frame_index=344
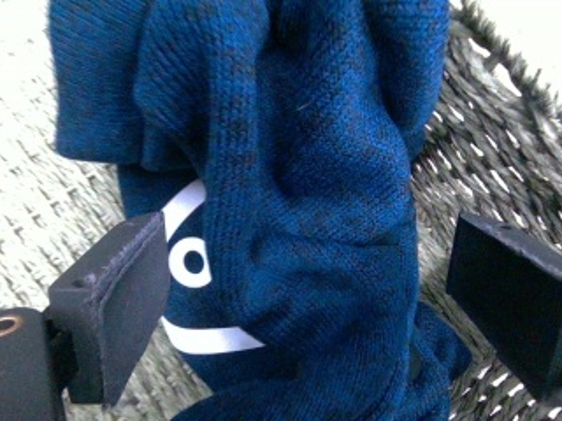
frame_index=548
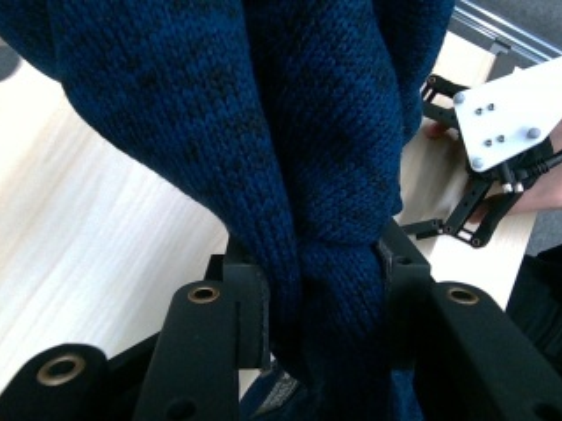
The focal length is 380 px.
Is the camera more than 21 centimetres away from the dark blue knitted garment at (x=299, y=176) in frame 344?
no
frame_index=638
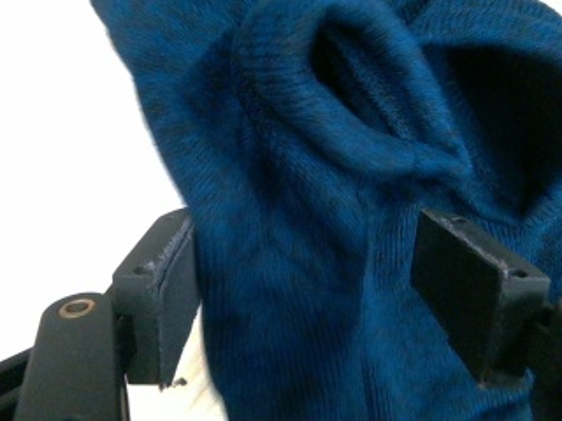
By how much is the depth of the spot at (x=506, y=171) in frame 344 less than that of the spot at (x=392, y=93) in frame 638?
3.2 centimetres
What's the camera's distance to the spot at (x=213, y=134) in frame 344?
9.6 centimetres
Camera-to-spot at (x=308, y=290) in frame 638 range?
14.3 centimetres
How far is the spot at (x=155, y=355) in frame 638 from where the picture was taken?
7.5 centimetres
